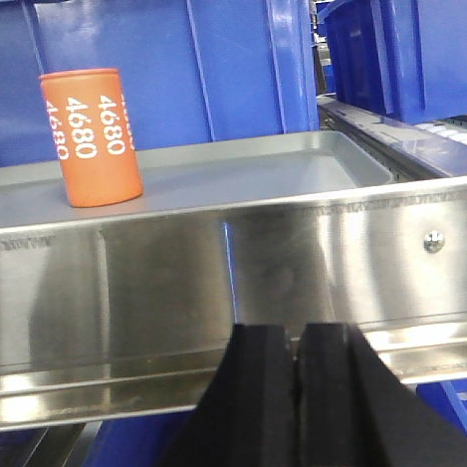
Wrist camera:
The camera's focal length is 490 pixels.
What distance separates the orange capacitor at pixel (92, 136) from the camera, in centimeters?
Approximately 29.7 centimeters.
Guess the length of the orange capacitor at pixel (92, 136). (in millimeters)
Approximately 81 millimeters.
